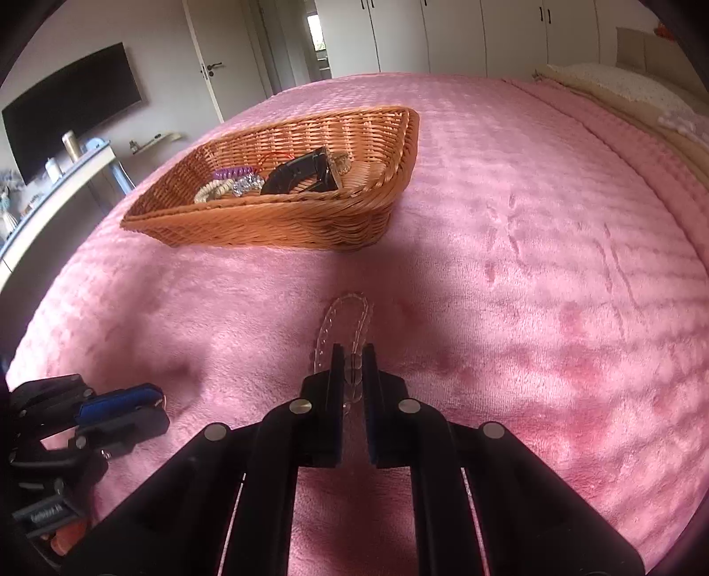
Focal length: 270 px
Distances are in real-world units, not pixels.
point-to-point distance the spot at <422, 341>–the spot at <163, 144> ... 214.3 centimetres
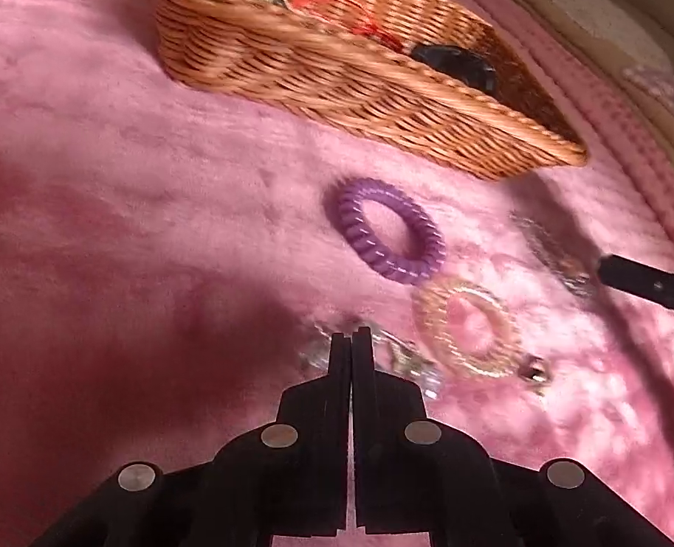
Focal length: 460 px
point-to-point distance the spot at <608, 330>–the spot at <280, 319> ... 22.5 centimetres
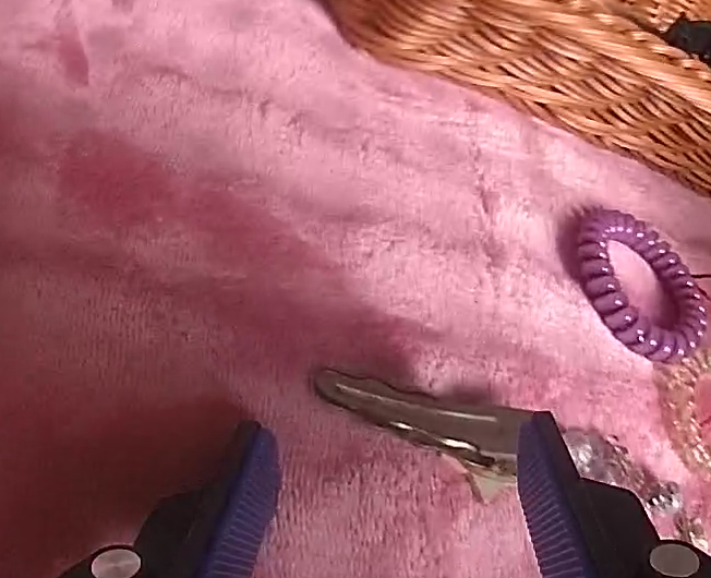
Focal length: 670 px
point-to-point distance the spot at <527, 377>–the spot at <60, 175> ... 12.2 centimetres
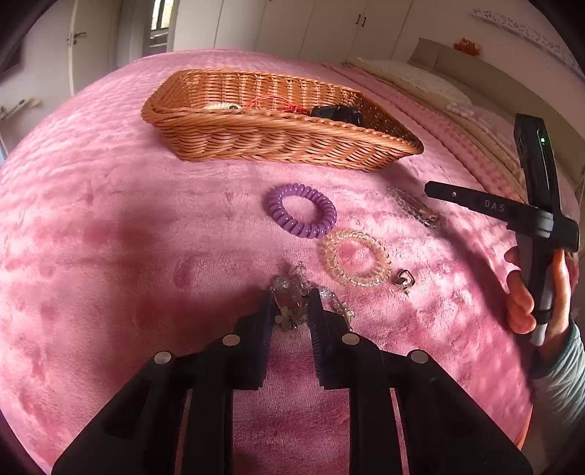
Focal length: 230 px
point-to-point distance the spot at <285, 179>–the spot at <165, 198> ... 10.2 centimetres
